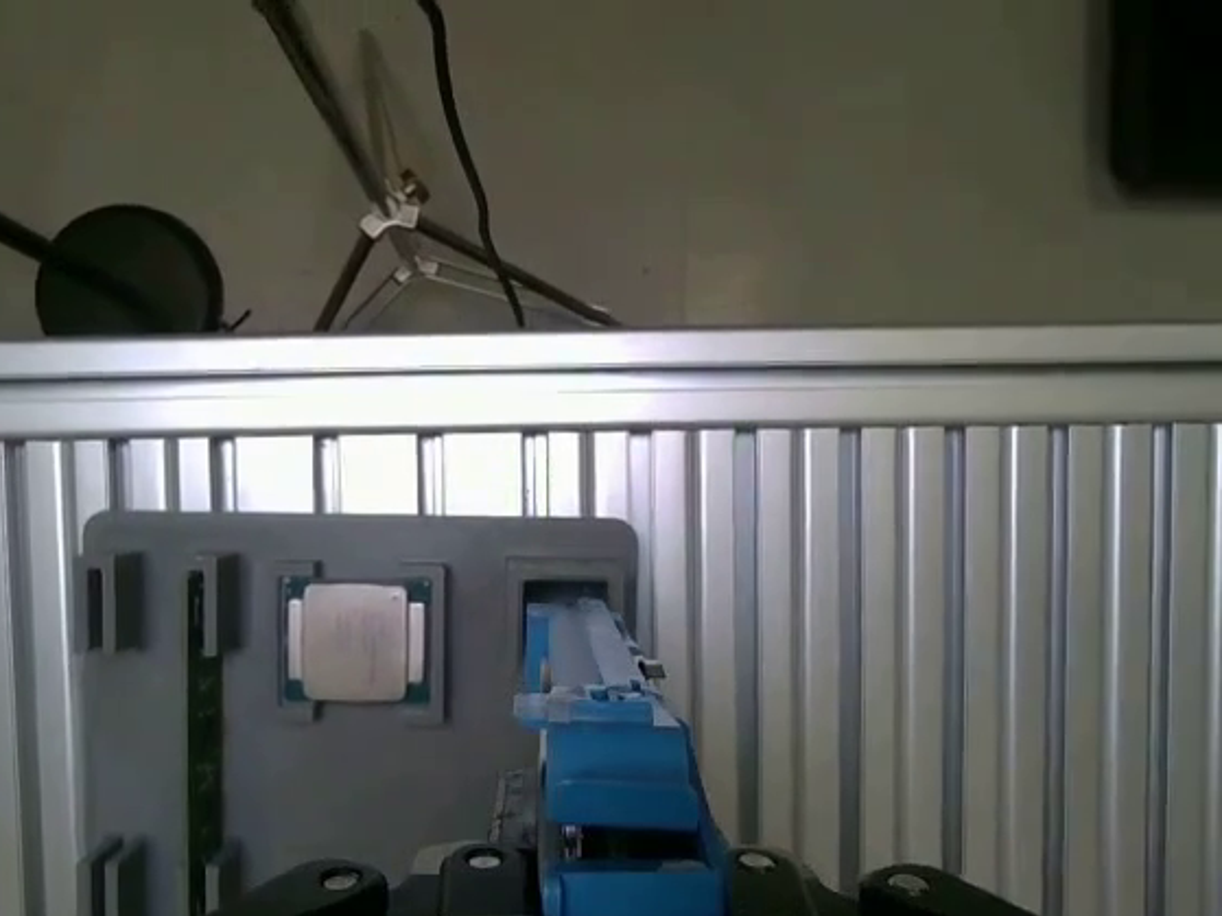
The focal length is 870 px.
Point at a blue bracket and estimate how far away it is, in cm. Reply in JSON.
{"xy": [632, 851], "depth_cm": 11.6}
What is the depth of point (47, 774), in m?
0.326
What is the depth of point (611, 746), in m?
0.129
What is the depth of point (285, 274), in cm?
111.4
